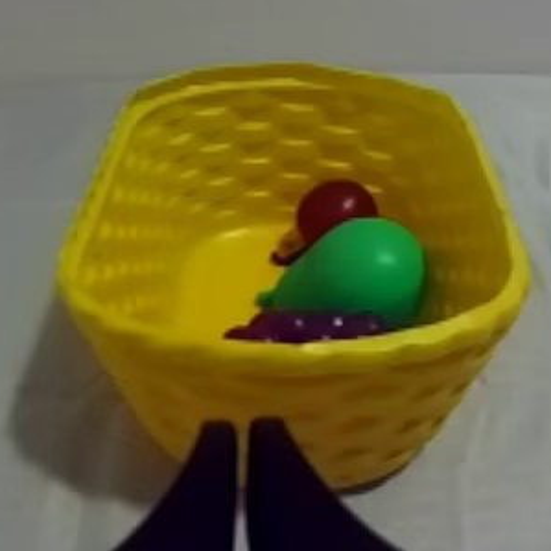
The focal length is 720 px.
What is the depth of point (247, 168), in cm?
42.1
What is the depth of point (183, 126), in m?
0.40
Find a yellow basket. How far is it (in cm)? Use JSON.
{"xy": [234, 133], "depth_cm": 41.3}
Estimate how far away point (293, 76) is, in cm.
40.4
